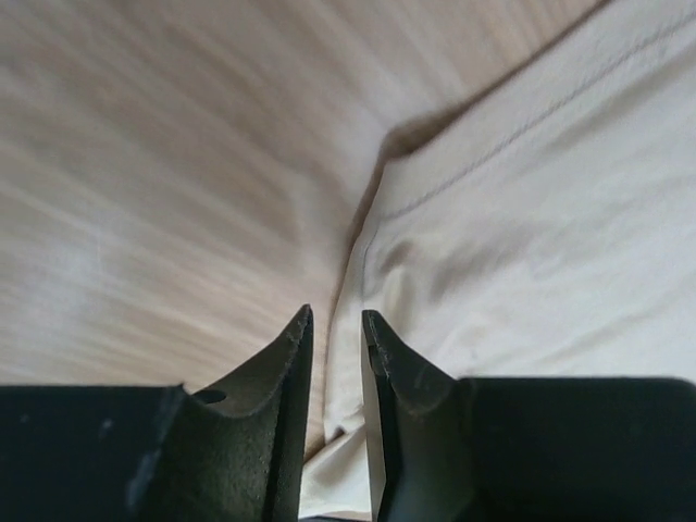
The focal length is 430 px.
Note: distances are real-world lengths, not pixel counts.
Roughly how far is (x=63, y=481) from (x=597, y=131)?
0.162 meters

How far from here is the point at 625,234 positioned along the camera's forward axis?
0.594ft

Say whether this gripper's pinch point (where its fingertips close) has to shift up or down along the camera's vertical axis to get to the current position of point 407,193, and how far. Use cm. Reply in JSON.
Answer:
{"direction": "up", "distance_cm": 4.1}

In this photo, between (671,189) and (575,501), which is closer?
(575,501)

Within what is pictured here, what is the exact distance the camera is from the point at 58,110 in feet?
0.349

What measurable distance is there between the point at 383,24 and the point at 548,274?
0.433 ft

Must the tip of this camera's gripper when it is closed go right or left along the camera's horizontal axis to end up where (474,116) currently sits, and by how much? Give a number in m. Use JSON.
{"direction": "right", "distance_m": 0.041}

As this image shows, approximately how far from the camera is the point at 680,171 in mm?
159

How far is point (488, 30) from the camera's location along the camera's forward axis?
0.369 feet

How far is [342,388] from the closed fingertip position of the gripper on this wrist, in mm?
85

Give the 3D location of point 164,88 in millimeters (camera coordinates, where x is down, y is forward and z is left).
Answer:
(-44, 108, 47)

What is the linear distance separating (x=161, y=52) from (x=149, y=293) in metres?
0.086

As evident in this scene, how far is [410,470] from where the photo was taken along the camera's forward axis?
5.8 cm

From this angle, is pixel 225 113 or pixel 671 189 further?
pixel 671 189

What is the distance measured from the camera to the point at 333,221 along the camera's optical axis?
0.484ft

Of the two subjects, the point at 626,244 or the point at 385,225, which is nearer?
the point at 385,225

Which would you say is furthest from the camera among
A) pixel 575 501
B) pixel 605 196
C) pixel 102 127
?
pixel 605 196

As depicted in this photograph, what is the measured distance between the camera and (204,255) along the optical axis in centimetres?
14.7

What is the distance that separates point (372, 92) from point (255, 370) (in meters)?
0.080

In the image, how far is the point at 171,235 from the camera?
13.9 cm

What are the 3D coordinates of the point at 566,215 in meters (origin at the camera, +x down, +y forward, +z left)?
(-0.018, 0.165, -0.084)

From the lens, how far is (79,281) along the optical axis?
14.5cm

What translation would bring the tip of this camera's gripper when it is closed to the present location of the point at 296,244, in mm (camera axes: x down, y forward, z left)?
(-25, 2, 15)

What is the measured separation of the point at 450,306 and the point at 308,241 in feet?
0.235

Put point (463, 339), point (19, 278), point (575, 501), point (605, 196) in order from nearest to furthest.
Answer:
point (575, 501), point (19, 278), point (605, 196), point (463, 339)

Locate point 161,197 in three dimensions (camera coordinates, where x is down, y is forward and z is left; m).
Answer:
(-0.020, 0.129, 0.057)
